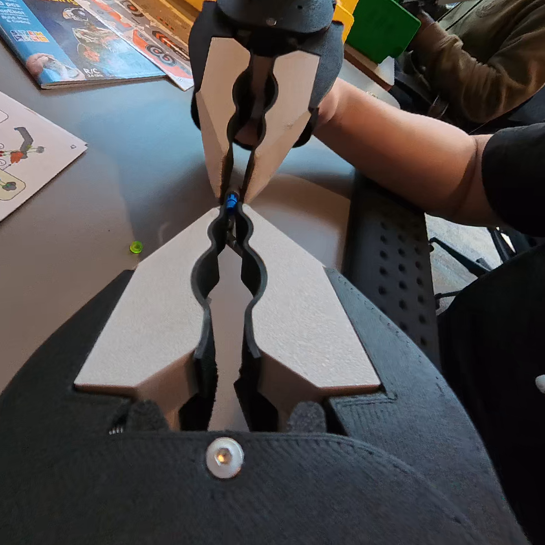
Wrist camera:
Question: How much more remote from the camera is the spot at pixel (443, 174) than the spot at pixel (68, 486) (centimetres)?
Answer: The spot at pixel (443, 174) is farther by 29.6 cm.

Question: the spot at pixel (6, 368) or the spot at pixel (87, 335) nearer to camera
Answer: The spot at pixel (87, 335) is the nearer one.

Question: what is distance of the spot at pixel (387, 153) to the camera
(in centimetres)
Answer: It's roughly 32.8 cm from the lens.

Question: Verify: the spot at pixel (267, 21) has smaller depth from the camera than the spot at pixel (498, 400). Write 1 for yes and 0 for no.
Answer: 1

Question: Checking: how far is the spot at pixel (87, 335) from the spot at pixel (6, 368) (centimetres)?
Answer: I'd say 11.1 cm.

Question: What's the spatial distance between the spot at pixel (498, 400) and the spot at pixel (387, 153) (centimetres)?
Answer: Just about 23.0 cm.

